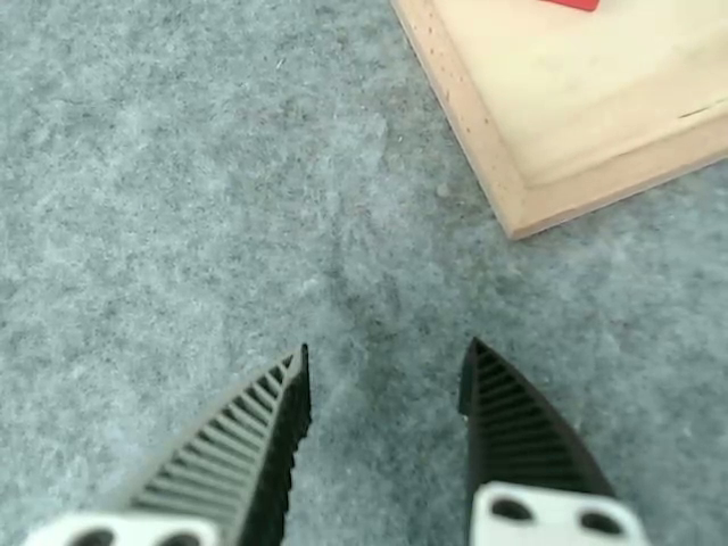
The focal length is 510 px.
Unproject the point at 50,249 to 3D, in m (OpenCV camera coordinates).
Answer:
(-0.105, -0.008, 0.173)

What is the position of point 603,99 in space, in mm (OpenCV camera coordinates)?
(73, -53, 157)

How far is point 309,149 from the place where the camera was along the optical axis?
0.558 feet

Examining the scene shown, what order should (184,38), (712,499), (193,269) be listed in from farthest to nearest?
(184,38) → (193,269) → (712,499)

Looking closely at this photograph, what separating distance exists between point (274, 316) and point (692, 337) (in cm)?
11.9

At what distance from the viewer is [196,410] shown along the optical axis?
155 mm

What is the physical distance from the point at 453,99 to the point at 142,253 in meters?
0.111

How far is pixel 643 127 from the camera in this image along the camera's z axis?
6.03 inches

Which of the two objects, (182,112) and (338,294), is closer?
(338,294)

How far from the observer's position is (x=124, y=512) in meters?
0.077

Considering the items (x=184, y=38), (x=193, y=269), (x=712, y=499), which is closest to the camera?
(x=712, y=499)

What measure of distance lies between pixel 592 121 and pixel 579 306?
5.7 centimetres

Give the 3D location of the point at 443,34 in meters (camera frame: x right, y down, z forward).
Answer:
(0.025, -0.077, 0.166)

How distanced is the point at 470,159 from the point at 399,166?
0.022 meters

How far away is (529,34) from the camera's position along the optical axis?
0.166 metres

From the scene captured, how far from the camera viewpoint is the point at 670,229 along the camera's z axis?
0.487ft

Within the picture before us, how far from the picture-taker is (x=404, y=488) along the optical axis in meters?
0.143

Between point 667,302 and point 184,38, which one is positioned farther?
point 184,38

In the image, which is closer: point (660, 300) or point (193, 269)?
point (660, 300)

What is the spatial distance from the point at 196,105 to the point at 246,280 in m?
0.067

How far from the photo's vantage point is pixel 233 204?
16.9 cm

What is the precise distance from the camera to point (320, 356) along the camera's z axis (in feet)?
0.506

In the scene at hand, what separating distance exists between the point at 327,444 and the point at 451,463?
0.035 meters
